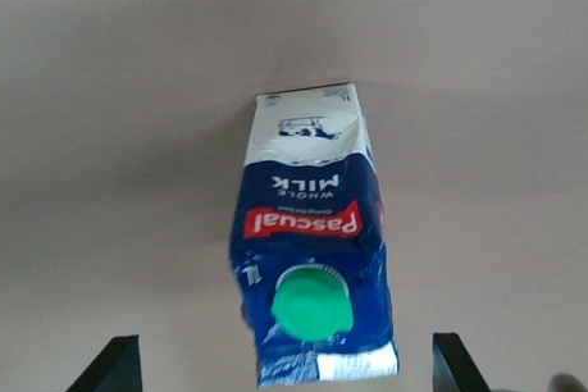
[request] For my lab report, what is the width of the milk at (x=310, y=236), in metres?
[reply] 0.072 metres
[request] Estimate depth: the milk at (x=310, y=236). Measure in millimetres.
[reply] 230 millimetres
